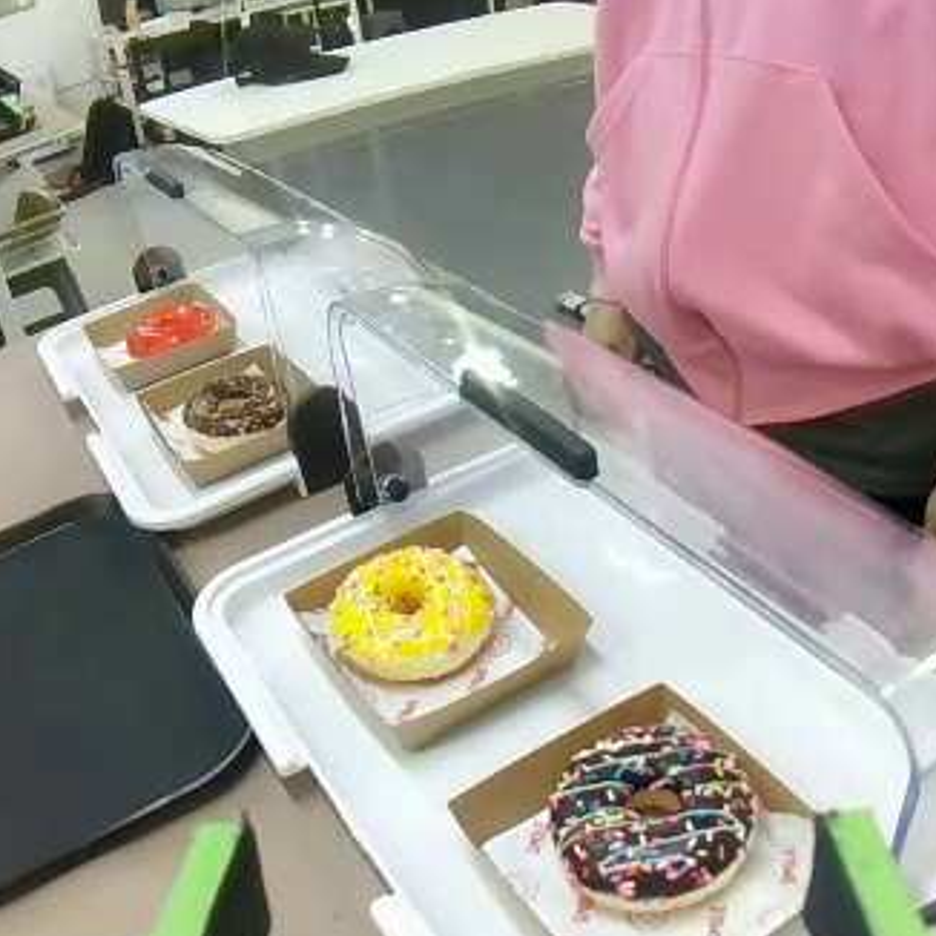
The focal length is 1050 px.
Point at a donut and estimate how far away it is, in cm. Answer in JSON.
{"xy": [650, 805], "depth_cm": 44.7}
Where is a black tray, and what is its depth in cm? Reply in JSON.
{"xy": [38, 704], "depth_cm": 65.1}
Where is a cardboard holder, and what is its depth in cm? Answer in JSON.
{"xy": [561, 618], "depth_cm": 57.1}
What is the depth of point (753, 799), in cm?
44.1
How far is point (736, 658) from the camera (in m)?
0.55
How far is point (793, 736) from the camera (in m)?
0.49
